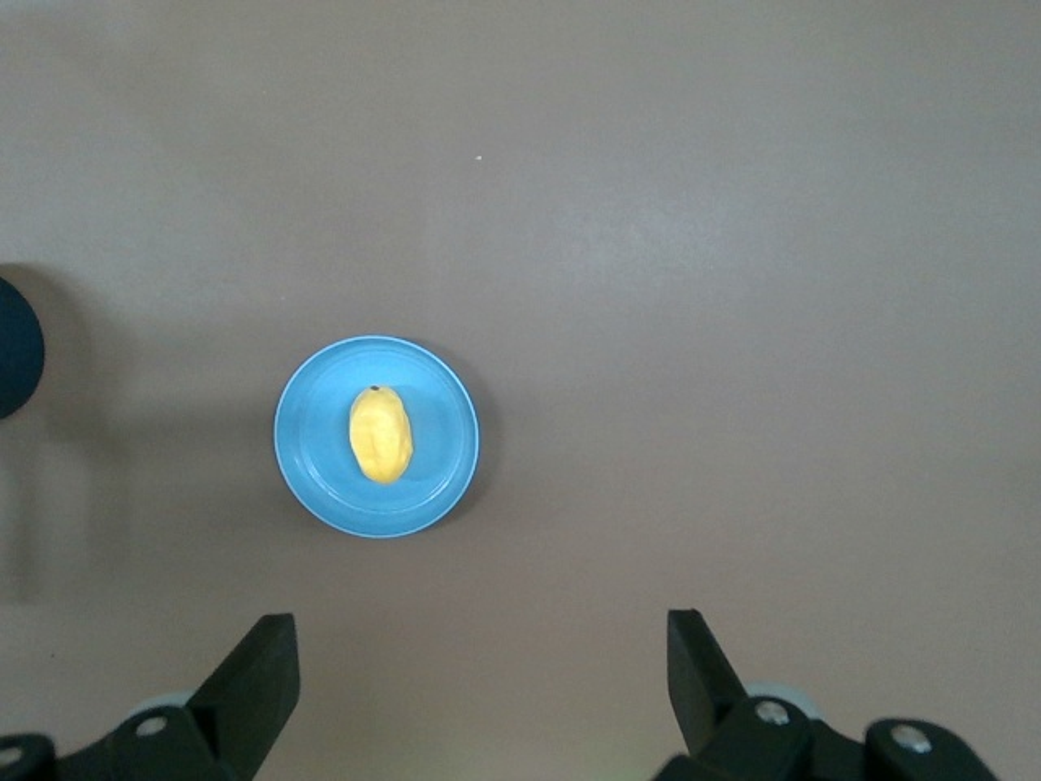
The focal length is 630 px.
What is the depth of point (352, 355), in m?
0.60
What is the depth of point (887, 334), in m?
0.60
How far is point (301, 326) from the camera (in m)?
0.61
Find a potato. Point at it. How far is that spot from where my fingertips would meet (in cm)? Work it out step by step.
Where the fingertips would meet: at (483, 622), depth ≈ 16.4 cm
Potato: at (379, 435), depth ≈ 55.7 cm
Ahead = object depth − fingertip depth = 55.7 − 16.4 = 39.3 cm
Right of the fingertips ≈ -11.7 cm
Down from the fingertips ≈ -2.3 cm
Straight-line distance = √(ahead² + right² + down²) = √(39.3² + (-11.7)² + (-2.3)²) = 41.1 cm
